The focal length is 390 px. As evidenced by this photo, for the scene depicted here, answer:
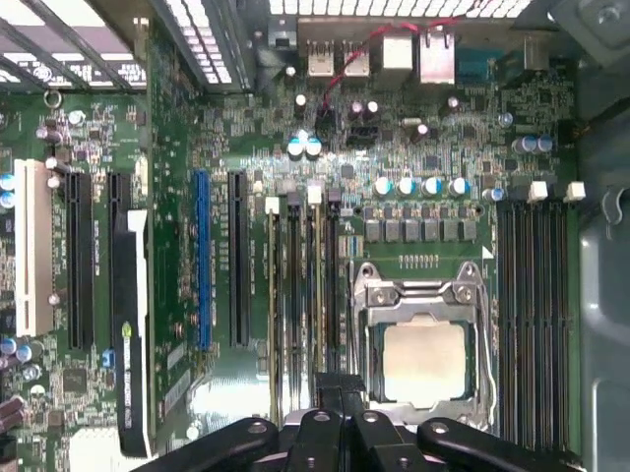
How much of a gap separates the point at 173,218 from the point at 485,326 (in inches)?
6.55

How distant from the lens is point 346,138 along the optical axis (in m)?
0.208

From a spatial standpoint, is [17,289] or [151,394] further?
[17,289]

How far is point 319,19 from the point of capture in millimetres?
173

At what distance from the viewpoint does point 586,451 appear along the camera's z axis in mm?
209

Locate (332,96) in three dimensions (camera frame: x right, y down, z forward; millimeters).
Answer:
(10, -77, 205)

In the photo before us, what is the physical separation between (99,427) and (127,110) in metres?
0.166

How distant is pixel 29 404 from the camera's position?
7.89 inches

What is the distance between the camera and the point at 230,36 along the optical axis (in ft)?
0.500

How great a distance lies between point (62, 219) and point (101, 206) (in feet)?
0.071

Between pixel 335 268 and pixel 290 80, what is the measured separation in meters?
0.101

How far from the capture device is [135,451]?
13.8cm

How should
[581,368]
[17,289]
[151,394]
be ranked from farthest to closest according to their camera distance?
[581,368], [17,289], [151,394]

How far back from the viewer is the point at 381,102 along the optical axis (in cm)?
20.9

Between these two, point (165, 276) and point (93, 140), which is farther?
point (93, 140)

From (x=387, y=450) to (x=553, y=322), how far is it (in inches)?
6.54

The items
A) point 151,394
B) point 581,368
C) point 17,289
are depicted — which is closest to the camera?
point 151,394

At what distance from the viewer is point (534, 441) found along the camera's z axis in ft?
0.686

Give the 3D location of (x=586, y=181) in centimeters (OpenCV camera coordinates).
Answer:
(14.9, -3.3, 21.0)

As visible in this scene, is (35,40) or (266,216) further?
(266,216)

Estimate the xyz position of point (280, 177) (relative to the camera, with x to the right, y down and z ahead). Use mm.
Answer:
(-18, -34, 207)

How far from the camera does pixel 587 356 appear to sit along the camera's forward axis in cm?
21.1
